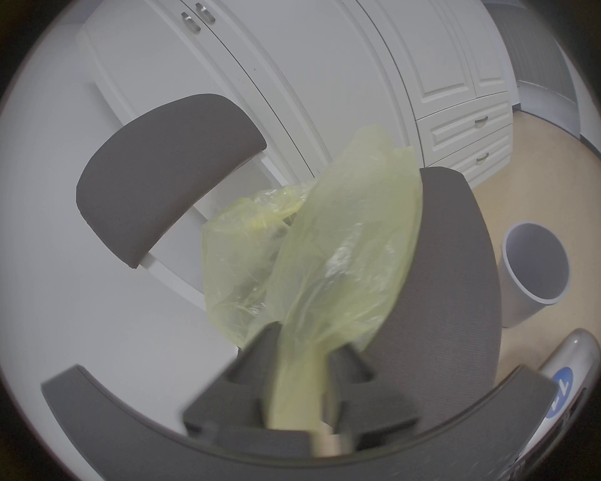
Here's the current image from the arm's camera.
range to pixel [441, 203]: 17cm
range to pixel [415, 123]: 39cm
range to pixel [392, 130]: 41cm
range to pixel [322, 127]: 40cm
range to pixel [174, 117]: 21cm
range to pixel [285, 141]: 42cm
